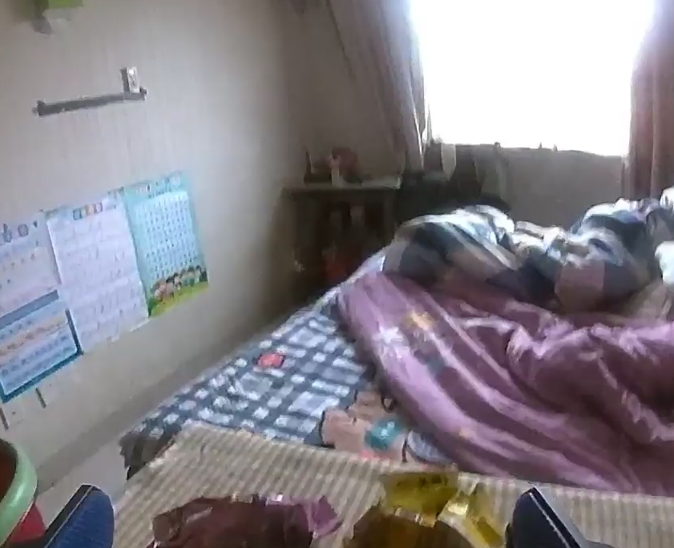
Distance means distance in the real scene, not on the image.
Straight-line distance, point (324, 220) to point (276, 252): 0.41m.
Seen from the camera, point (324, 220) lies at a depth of 3.09m.
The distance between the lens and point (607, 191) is 2.48m.
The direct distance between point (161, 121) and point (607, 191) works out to 2.35m.
